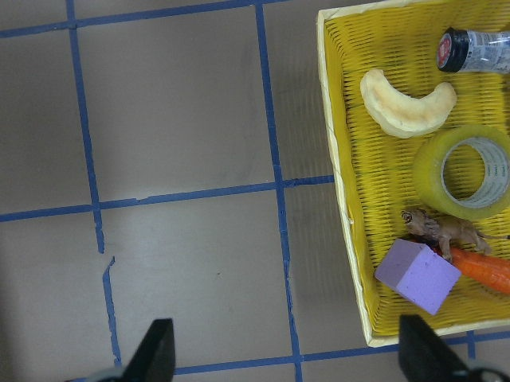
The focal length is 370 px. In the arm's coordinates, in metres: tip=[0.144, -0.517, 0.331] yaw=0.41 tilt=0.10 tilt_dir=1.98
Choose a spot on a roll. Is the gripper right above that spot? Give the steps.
Roll: at (489, 200)
Spot straight below the gripper: (268, 235)
Gap right in the image ≈ 0.264 m
Gap up in the image ≈ 0.040 m
Image right, in the arm's axes = (cos(yaw), sin(yaw)) = (cos(0.41), sin(0.41)) = (0.917, 0.399)
Image up, in the arm's axes = (-sin(yaw), cos(yaw)) = (-0.399, 0.917)
Move = gap right × image right + gap up × image up = 0.264 × (0.917, 0.399) + 0.040 × (-0.399, 0.917) = (0.226, 0.142) m
Target = tip + move = (0.144, -0.517) + (0.226, 0.142) = (0.370, -0.375) m
Distance to move = √(0.226² + 0.142²) = 0.267 m
Lined up (within 0.02 m)? 0.267 ≥ 0.02, so no
